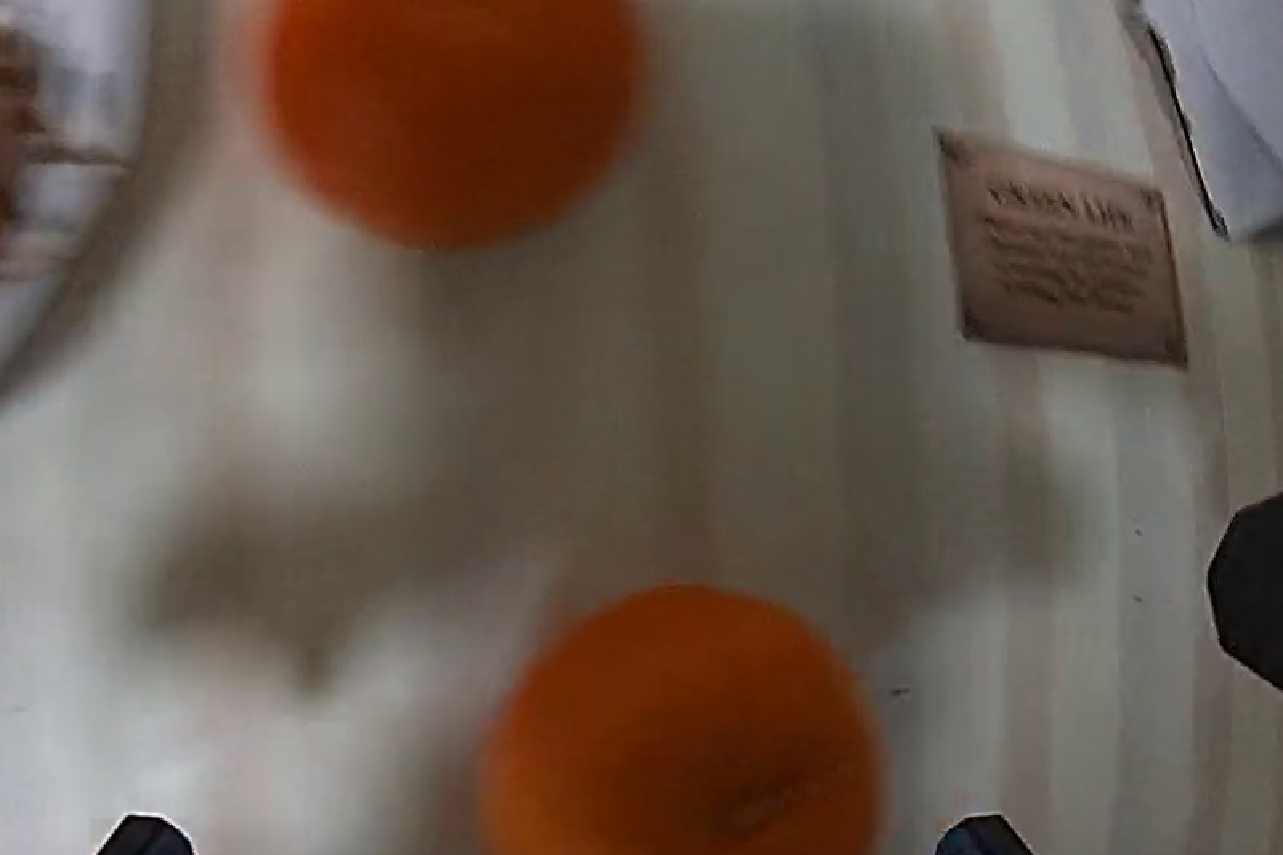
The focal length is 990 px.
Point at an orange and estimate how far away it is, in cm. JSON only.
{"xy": [680, 778], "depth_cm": 12.7}
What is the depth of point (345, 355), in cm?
16.2
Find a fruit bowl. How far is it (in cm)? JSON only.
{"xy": [39, 12], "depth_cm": 13.5}
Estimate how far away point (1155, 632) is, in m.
0.200
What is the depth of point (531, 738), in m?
0.137
